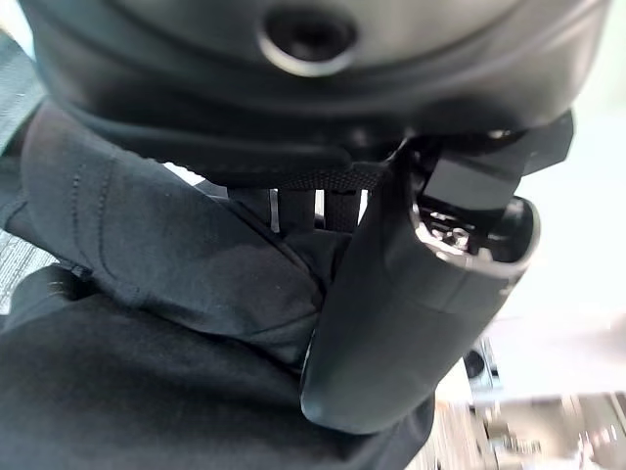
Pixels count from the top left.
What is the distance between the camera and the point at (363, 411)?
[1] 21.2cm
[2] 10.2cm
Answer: 2
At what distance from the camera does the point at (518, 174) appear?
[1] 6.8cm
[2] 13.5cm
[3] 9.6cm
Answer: 1
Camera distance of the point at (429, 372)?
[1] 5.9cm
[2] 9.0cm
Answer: 2
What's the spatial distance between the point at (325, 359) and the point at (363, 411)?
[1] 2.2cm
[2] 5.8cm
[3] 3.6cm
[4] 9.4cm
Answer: 1
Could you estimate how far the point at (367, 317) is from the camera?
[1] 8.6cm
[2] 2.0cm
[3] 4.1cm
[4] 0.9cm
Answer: 1
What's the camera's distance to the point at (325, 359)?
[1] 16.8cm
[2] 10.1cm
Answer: 2
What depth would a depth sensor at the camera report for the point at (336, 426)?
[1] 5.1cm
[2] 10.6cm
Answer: 2
